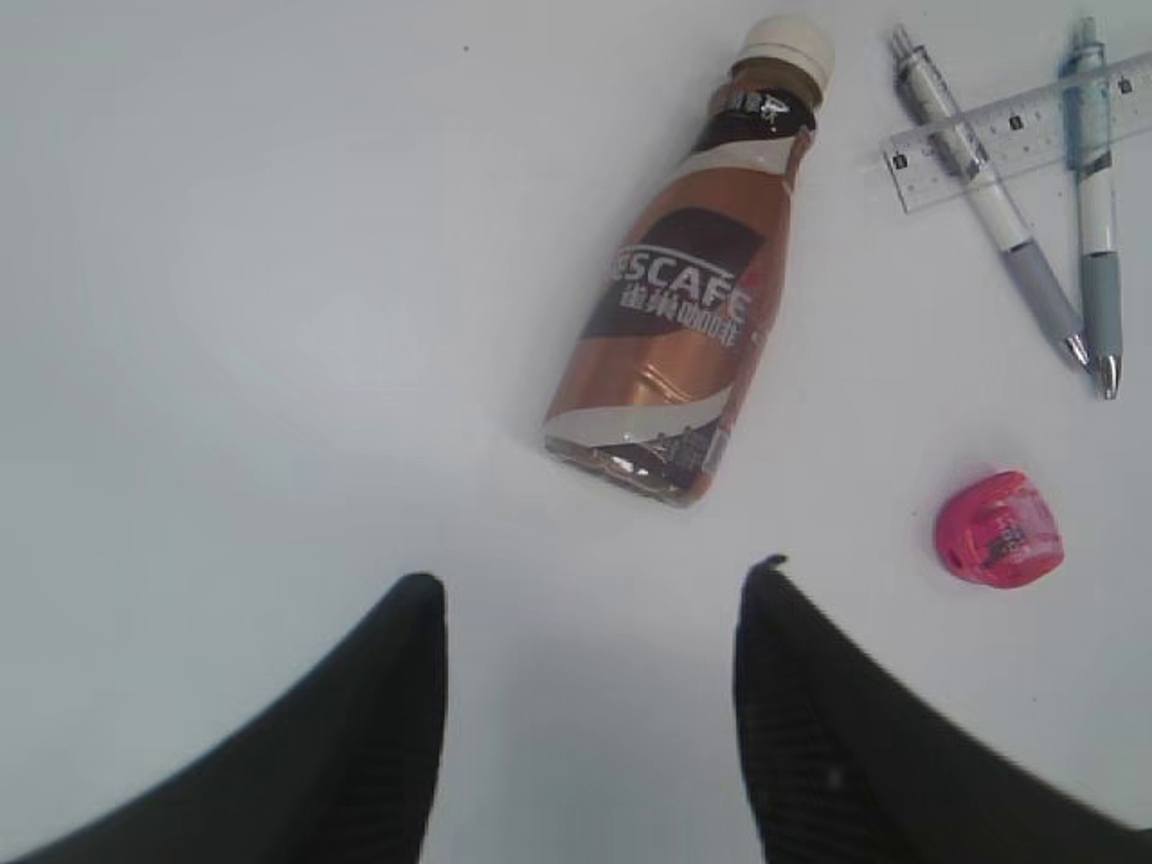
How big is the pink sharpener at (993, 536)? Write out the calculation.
Real span ~ 4.1 cm
Edges: (943, 562), (1048, 510)
Apparent span = sqrt((1048 - 943)**2 + (562 - 510)**2) = 117 px
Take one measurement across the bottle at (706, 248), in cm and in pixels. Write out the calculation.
Real span ~ 5.0 cm
Edges: (638, 220), (782, 280)
Apparent span = sqrt((782 - 638)**2 + (280 - 220)**2) = 156 px
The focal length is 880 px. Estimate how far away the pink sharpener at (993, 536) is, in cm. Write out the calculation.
Distance = focal length * real span / apparent span = 880 * 4.1 / 117 = 30.8 cm
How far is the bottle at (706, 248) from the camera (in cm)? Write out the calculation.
Distance = focal length * real span / apparent span = 880 * 5.0 / 156 = 28.2 cm
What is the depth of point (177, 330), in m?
0.30
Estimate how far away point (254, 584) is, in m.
0.30
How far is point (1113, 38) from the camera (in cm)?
35.8
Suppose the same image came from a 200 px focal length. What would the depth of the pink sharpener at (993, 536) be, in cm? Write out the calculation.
Distance = focal length * real span / apparent span = 200 * 4.1 / 117 = 7.0 cm
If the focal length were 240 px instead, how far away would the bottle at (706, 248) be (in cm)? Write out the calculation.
Distance = focal length * real span / apparent span = 240 * 5.0 / 156 = 7.7 cm
